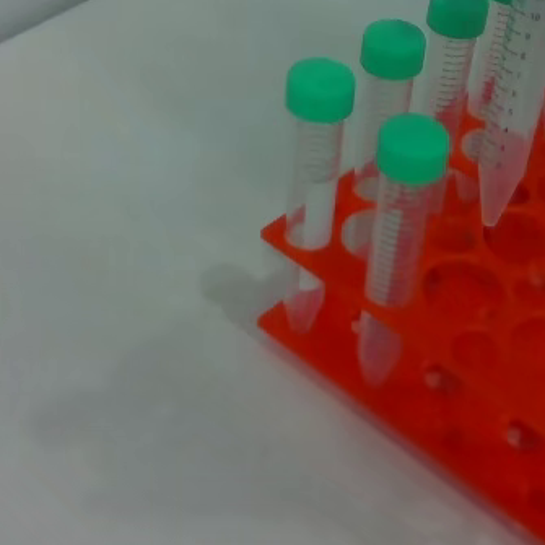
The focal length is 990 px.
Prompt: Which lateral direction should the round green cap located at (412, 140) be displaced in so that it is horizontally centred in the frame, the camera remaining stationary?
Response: left

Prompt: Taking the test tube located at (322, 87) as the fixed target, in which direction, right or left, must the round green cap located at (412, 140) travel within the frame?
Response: left

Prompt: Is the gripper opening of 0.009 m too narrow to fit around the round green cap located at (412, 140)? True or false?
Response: true

